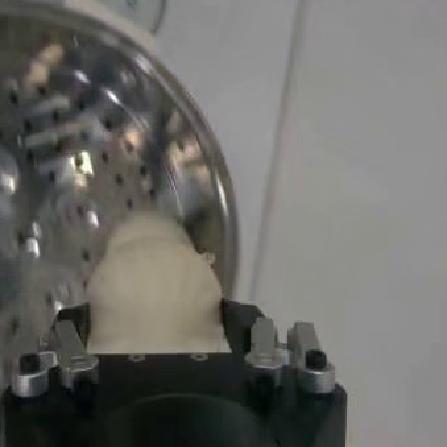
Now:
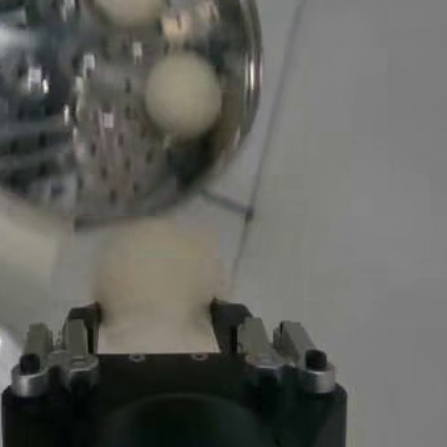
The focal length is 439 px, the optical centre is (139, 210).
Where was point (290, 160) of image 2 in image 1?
[287, 275]
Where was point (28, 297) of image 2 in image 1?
out of view
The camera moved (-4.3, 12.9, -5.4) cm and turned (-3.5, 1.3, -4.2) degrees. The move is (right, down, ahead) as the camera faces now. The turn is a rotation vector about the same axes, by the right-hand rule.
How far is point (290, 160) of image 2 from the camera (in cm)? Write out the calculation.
In image 1: (287, 275)
Lens distortion: small
Without the rotation = (287, 275) rotated by (3.5, -1.3, 4.2) degrees = (271, 258)
Parallax in y = 258 - 160 = 98 px
Pixels from centre = 258 - 210 = 48 px
Depth = (focal length * move down - pixels from centre * move ahead) / parallax = (439 * 12.9 - 48 * (-5.4)) / 98 = (5663.1 - (-259.2)) / 98 = 5922.3 / 98 = 60.4 cm
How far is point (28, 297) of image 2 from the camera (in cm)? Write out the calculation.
In image 1: out of view, so can't triangulate
Estimated depth ~ 49.4 cm
